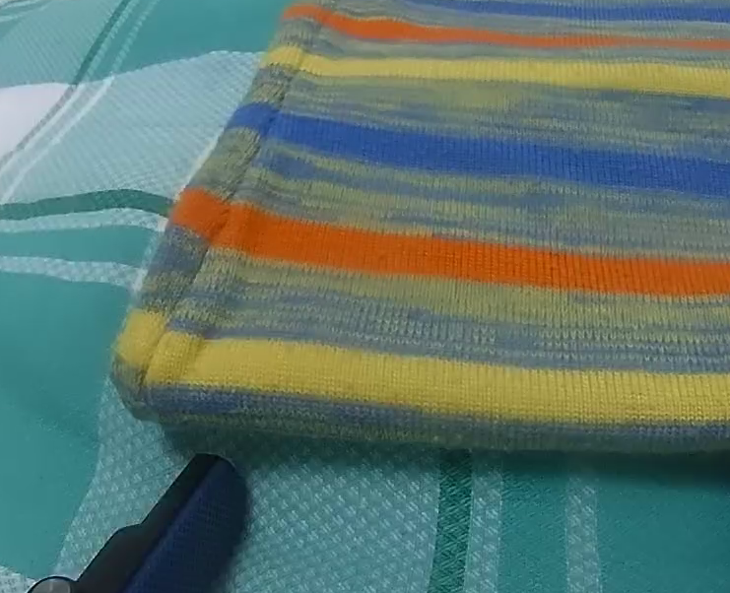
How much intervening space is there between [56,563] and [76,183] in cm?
10.4

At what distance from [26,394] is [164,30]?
15.2 centimetres

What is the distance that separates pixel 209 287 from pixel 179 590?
5.1 centimetres

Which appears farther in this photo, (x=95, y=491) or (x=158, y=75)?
(x=158, y=75)

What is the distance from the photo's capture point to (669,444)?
0.269ft

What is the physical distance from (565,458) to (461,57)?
0.324 feet

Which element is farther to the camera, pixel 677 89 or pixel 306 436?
pixel 677 89

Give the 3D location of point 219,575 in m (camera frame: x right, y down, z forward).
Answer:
(-0.025, 0.044, 0.088)

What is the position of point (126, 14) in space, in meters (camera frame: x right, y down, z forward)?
(-0.109, -0.118, 0.229)

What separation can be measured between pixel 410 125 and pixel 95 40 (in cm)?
16.9

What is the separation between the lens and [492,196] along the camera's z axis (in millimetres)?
116

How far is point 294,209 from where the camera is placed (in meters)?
0.116

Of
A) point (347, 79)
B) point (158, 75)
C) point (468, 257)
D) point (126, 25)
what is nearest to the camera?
point (468, 257)

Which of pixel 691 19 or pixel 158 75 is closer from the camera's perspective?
pixel 691 19

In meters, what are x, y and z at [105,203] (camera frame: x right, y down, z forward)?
(-0.068, -0.023, 0.146)

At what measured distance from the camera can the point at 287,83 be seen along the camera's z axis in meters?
0.136

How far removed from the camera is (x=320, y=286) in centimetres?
10.7

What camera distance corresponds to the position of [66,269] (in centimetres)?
13.5

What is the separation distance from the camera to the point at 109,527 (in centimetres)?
9.3

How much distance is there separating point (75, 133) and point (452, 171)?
4.98 inches

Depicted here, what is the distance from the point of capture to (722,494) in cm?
8.1

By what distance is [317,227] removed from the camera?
0.114 metres

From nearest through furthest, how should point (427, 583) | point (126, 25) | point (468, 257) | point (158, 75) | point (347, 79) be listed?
point (427, 583)
point (468, 257)
point (347, 79)
point (158, 75)
point (126, 25)
